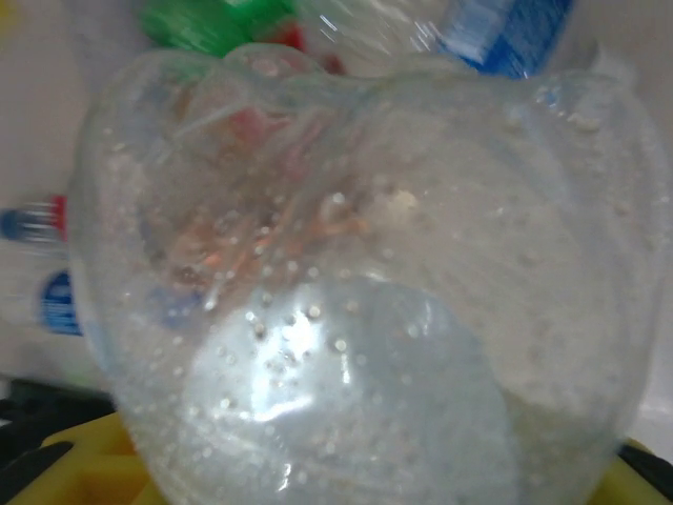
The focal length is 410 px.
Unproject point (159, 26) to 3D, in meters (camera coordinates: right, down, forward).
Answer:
(-0.109, -0.141, 0.255)

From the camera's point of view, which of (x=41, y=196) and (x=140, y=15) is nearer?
(x=140, y=15)

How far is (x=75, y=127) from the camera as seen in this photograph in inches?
14.46

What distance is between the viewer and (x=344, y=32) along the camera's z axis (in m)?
0.194

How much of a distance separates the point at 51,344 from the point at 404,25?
16.97 inches

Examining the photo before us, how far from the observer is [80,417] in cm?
38.4

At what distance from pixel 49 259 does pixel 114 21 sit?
0.776 feet

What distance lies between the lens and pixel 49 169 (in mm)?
385

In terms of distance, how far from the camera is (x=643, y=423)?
21.8cm

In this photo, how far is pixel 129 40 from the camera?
0.934ft

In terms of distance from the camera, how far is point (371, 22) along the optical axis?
0.604 feet

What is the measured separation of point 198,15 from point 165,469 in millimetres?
256

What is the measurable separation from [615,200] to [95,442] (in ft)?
0.540

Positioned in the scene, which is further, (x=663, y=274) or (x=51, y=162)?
(x=51, y=162)

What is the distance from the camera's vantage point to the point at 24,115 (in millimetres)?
393

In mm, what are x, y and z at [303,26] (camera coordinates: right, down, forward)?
(-15, -112, 203)

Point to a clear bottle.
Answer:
(347, 295)

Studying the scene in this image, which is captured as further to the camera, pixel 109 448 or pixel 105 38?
pixel 105 38
